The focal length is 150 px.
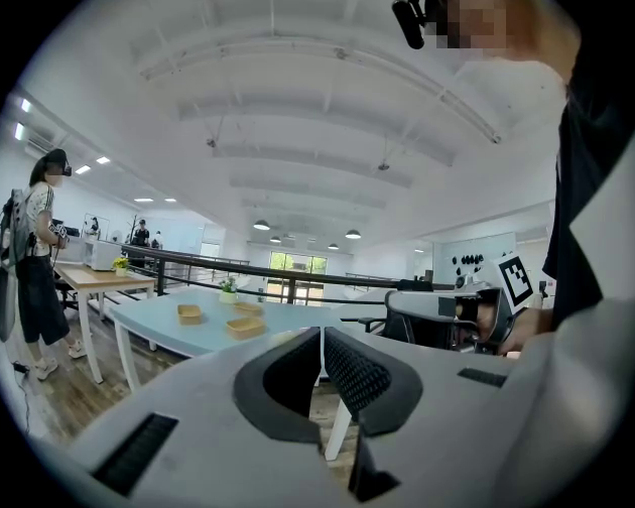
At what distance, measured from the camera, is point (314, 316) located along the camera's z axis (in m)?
0.957

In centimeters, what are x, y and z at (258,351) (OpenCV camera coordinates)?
(-3.2, 5.4, 7.3)

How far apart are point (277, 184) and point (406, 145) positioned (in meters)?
3.641

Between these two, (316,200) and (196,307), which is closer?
(196,307)

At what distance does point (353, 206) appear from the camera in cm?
500.5

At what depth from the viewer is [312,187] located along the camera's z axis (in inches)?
176.77

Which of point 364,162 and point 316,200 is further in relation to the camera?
point 316,200

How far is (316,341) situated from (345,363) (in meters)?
0.024

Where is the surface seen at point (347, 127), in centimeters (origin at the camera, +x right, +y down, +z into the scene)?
(51.9, -222.9, 220.6)

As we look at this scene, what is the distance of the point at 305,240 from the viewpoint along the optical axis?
679.4 centimetres

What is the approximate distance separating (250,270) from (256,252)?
5631mm

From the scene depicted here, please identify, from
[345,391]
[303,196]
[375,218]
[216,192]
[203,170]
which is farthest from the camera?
[375,218]

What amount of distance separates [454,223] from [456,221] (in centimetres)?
6.9

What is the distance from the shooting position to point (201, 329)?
50.8 cm

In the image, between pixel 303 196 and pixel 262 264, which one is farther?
pixel 262 264

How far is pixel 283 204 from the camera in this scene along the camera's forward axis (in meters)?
5.278

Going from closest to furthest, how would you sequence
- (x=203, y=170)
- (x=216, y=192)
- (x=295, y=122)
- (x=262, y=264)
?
(x=295, y=122) < (x=203, y=170) < (x=216, y=192) < (x=262, y=264)

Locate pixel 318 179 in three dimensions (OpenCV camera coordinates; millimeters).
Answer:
(13, -2117, 4100)

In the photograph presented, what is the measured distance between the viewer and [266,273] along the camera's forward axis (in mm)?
1280

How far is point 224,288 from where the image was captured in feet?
3.105

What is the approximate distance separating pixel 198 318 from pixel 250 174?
4.609 metres

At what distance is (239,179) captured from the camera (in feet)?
13.856

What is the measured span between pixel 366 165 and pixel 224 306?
4024 mm
